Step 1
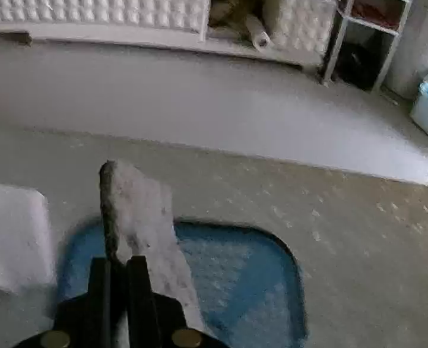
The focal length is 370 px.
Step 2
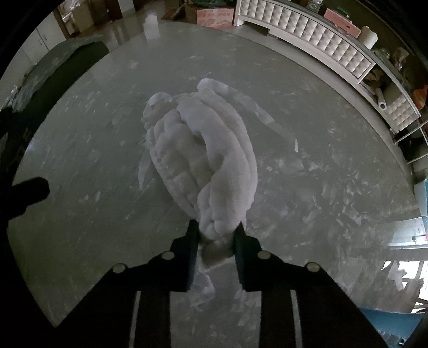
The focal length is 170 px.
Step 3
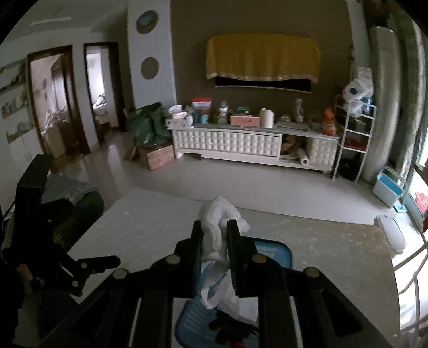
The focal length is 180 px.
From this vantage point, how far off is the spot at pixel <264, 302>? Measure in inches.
about 1.9 inches
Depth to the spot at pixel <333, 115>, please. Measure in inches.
about 50.0 inches
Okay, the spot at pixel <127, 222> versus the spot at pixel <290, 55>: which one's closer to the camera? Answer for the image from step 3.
the spot at pixel <127, 222>
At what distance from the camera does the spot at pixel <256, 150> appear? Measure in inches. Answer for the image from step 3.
about 64.6 inches
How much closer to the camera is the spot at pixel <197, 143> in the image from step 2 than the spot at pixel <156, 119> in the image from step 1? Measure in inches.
44.6 inches
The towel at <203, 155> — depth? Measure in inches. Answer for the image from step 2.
about 4.2 inches
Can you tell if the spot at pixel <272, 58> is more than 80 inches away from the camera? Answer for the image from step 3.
no
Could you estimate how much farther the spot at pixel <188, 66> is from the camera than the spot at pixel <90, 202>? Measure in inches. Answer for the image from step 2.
about 1.6 inches
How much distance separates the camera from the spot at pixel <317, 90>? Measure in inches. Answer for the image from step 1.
about 63.2 inches
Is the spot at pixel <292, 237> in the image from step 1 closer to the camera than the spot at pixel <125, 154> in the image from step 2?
no
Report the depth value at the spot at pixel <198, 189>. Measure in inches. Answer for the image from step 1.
about 18.7 inches
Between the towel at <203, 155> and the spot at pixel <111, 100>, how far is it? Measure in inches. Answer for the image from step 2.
about 4.8 inches
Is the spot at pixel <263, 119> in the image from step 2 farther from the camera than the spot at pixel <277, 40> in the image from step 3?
no
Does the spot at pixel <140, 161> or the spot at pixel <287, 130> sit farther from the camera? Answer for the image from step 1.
the spot at pixel <287, 130>
